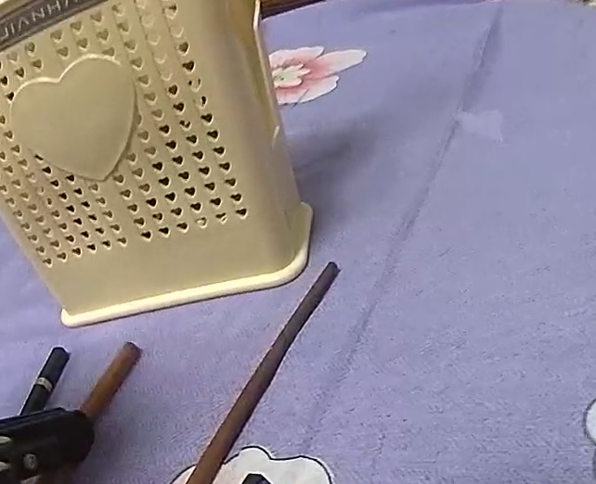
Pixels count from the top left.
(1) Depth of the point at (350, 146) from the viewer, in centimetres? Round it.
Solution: 34
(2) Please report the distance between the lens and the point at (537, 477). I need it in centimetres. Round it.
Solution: 14
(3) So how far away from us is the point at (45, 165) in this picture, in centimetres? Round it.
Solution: 22
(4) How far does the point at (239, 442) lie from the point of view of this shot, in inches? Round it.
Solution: 7
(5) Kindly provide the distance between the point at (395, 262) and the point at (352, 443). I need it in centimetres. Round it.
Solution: 9
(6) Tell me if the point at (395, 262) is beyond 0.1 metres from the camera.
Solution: yes
